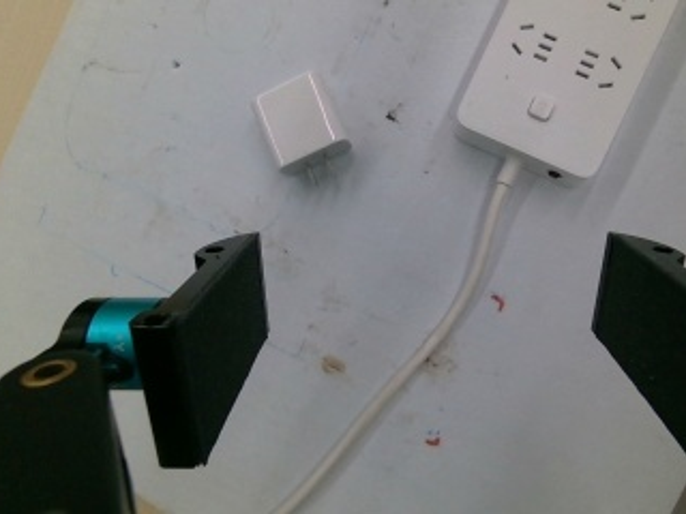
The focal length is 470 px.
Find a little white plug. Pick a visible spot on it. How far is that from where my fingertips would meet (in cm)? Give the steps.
Where the fingertips would meet: pixel (430, 287), depth: about 11.4 cm
Little white plug: pixel (301, 121), depth: about 27.9 cm
Ahead = object depth - fingertip depth = 27.9 - 11.4 = 16.5 cm
Right of the fingertips: about -6.3 cm
Down from the fingertips: about -8.9 cm
Distance = sqrt(ahead^2 + right^2 + down^2) = sqrt(16.5^2 + (-6.3)^2 + (-8.9)^2) = 19.8 cm
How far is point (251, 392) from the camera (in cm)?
30.7
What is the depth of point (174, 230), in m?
0.32
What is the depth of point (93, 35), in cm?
32.5
